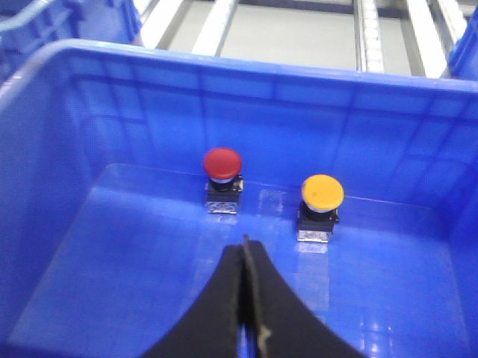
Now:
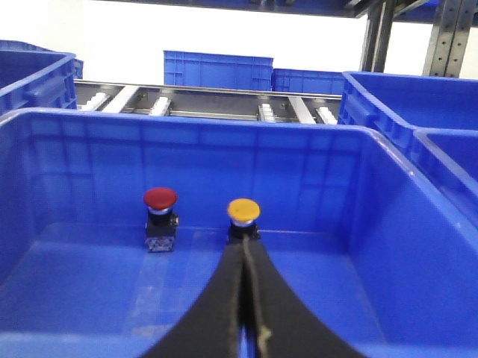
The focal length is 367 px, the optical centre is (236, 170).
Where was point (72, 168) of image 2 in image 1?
[123, 113]
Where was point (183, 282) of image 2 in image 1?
hidden
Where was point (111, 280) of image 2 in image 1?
[169, 245]
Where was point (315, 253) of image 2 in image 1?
[405, 235]
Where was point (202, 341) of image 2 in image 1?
on the gripper
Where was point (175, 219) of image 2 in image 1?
[240, 183]
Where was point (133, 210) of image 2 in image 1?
[193, 160]
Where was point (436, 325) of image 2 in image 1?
out of view
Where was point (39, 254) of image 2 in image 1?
[98, 203]
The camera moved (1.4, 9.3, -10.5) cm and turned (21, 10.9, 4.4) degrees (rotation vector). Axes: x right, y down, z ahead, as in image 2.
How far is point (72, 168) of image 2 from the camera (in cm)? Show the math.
In image 1: (123, 113)
Lens distortion: small
Corrected for the turn = (123, 113) rotated by (-21, -10.9, -4.4) degrees = (38, 263)
Parallax in y = 263 − 168 = 95 px
Pixels from centre = 263 − 170 = 93 px
Depth = (focal length × move down − pixels from centre × move ahead) / parallax = (367 × 9.3 − 93 × (-10.5)) / 95 = (3413.1 − (-976.5)) / 95 = 4389.6 / 95 = 46.2 cm
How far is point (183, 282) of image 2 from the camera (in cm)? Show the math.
In image 1: hidden, so can't triangulate
Estimated depth ≈ 42.6 cm
